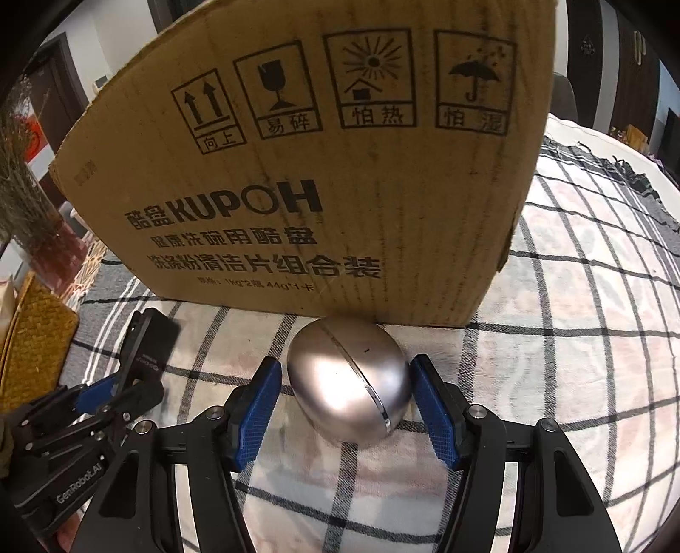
I need the width of the silver egg-shaped case at (349, 383). Measure in millimetres. Format: JSON
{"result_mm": 51}
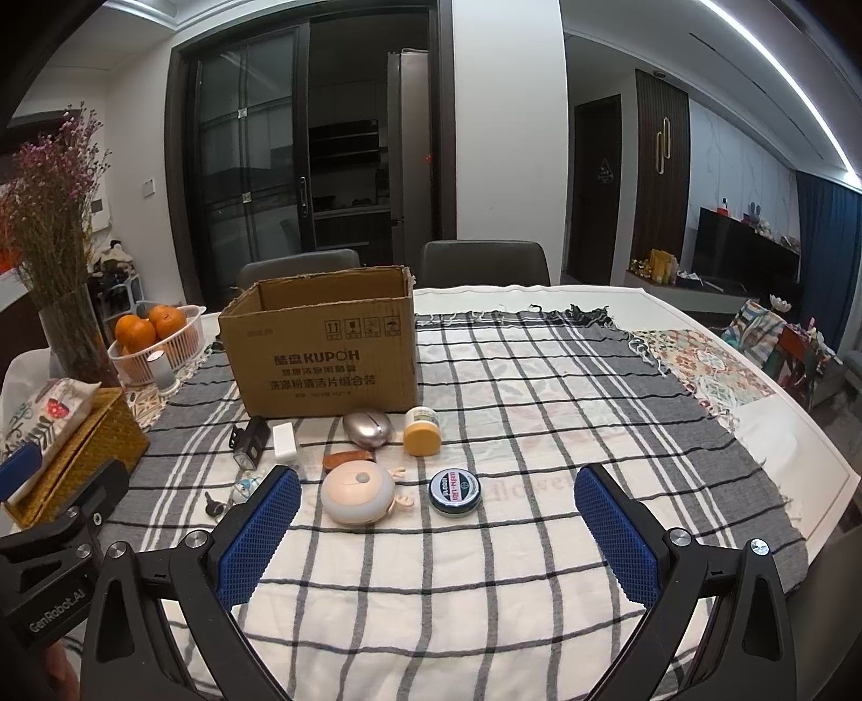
I need the width of the balm tin at (454, 491). Measure in millimetres. Format: JSON
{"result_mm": 47}
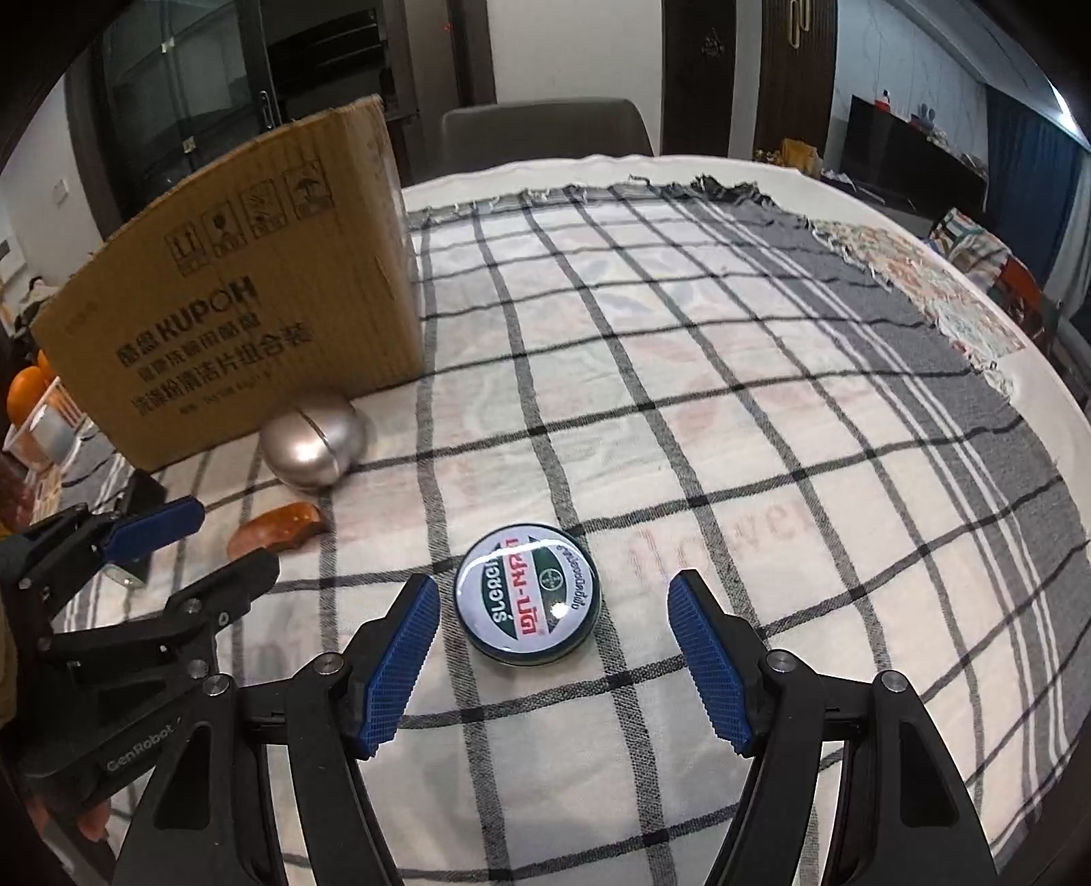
I need the width of the tin at (528, 600). Measure in millimetres. Format: JSON
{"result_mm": 46}
